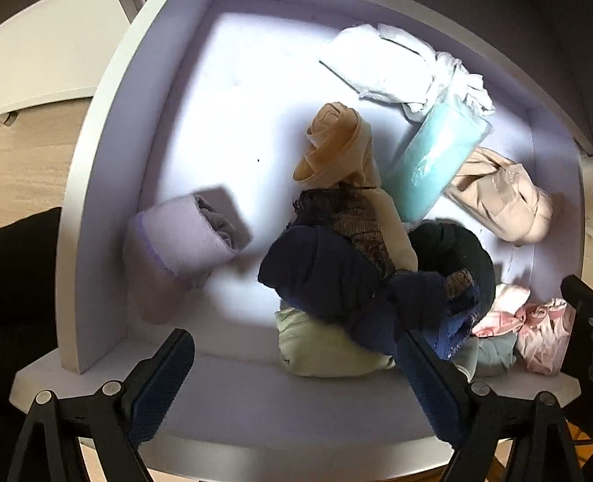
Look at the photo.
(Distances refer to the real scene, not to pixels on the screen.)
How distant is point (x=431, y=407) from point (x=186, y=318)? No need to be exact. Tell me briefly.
About 164 mm, straight-line.
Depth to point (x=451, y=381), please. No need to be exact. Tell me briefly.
66 mm, roughly.
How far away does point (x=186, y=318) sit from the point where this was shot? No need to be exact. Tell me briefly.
About 178 mm.
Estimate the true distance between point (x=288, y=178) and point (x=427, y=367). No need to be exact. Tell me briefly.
~145 mm
